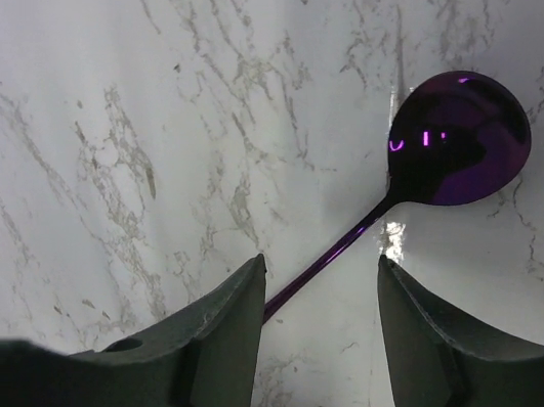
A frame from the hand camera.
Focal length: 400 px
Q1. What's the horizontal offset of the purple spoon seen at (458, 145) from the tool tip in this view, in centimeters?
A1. I'd say 3.8 cm right.

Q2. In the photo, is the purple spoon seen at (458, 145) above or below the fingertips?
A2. The purple spoon seen at (458, 145) appears above the fingertips in the photo.

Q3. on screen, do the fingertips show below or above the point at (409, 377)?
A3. The fingertips appear above the point at (409, 377) in the shot.

